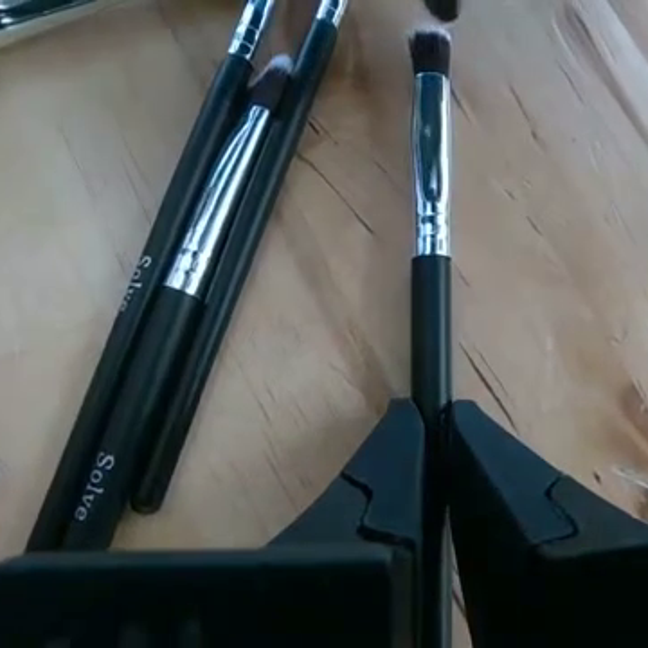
> If this photo were rotated a quarter turn clockwise, which part would the thin dark handle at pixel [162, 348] end up in, top or bottom?
top
> If a bug swapped left and right in a detector, which object would it wrongly call the right one, the silver ferrule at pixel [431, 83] or the thin dark handle?
the thin dark handle
> If the camera were level and pointing due north, would the silver ferrule be toward the west or east?
east
> Scanning this photo from top to bottom, which of the thin dark handle or the silver ferrule do you reach last?
the thin dark handle
